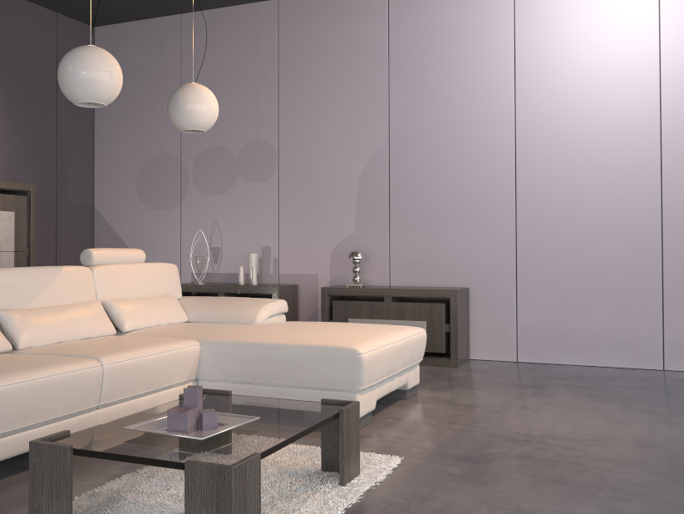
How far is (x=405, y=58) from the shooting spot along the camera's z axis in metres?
5.83

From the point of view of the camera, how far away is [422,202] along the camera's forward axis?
5.79 metres

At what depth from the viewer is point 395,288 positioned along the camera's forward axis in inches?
218

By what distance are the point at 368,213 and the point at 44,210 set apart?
9.49 feet

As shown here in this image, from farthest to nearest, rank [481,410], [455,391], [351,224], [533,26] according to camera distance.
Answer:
1. [351,224]
2. [533,26]
3. [455,391]
4. [481,410]

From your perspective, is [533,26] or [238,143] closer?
[533,26]

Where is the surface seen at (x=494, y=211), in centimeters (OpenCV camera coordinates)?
(116, -34, 557)

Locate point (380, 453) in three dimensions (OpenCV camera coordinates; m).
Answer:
(0.16, 0.81, 3.08)

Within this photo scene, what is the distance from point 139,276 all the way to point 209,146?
8.03 feet

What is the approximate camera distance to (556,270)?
5409mm

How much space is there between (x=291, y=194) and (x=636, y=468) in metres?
3.95

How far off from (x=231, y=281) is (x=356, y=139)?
167 cm

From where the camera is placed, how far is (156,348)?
11.3 ft

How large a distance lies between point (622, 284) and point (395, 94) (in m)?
2.25

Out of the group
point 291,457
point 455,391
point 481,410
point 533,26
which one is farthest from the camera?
point 533,26

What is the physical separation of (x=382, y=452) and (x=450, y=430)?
50cm

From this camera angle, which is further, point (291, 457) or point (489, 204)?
point (489, 204)

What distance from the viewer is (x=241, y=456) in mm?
2069

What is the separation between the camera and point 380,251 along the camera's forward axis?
234 inches

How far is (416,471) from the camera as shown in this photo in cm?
284

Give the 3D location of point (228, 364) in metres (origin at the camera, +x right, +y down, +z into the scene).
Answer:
(-0.56, 0.54, 3.68)

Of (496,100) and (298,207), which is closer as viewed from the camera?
(496,100)

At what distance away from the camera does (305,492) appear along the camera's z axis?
257cm
